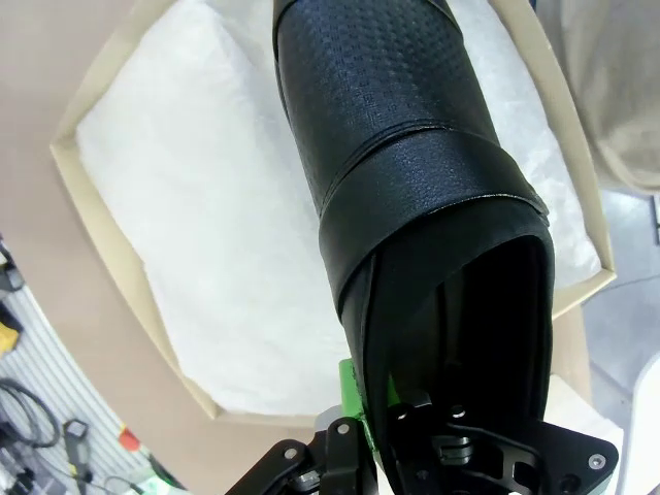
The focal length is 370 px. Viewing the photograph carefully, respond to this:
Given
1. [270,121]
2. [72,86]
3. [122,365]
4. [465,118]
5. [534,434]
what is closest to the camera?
[534,434]

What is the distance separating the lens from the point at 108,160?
1.012 feet

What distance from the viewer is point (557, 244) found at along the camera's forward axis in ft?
0.851

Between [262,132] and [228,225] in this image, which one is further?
[228,225]

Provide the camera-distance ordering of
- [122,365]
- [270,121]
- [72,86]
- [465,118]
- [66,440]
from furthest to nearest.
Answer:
[66,440]
[122,365]
[72,86]
[270,121]
[465,118]

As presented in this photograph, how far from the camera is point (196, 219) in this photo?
30.5 cm

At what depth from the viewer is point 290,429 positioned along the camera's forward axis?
17.32 inches

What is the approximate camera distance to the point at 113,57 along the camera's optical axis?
0.766 feet

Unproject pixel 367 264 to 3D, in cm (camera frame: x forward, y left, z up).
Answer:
(9.4, -0.8, 0.1)

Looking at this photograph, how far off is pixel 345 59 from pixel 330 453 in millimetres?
121

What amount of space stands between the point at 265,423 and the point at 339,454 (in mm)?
383

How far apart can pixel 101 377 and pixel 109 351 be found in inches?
2.10

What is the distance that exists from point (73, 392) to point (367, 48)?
776mm

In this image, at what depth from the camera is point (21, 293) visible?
19.44 inches

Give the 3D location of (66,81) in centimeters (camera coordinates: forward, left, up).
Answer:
(28.9, 29.1, 20.0)

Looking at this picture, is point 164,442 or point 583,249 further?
point 164,442

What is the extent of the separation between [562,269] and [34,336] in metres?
0.802

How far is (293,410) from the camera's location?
418 millimetres

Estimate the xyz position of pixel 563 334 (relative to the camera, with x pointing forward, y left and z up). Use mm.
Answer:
(393, -275, -81)

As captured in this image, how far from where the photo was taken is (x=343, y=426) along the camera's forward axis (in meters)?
0.106

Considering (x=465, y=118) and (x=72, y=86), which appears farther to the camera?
(x=72, y=86)

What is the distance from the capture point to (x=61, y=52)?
0.276 meters

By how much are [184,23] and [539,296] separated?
0.890 feet
